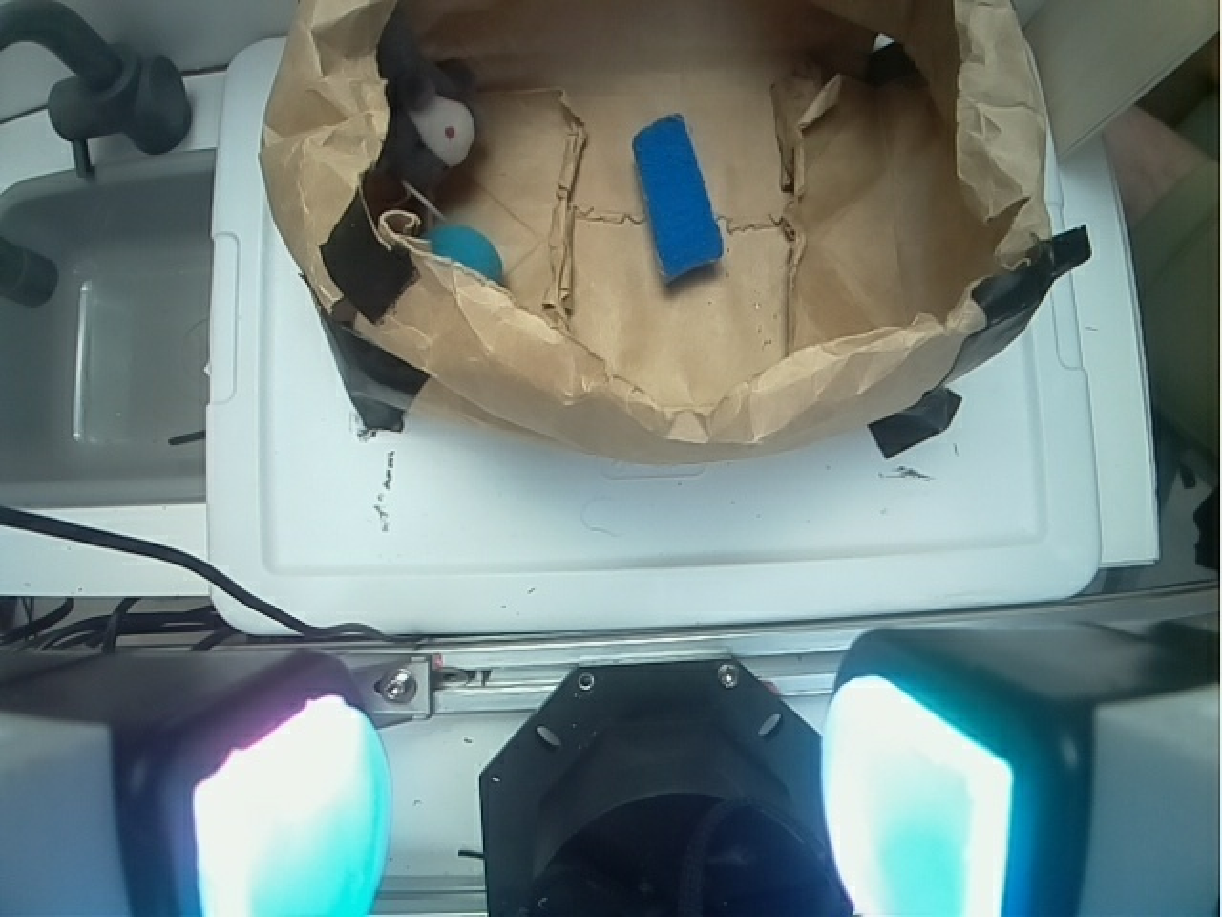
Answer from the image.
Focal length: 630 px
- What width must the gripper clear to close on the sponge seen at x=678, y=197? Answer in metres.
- around 0.03 m
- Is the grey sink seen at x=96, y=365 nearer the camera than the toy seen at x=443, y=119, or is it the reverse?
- the toy
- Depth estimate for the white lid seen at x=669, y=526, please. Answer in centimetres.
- around 28 cm
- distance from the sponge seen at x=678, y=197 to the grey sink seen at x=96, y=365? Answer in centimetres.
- around 36 cm
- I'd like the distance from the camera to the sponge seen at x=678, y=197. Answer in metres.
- around 0.28 m
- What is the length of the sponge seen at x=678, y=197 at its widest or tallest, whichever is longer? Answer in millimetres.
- around 73 mm
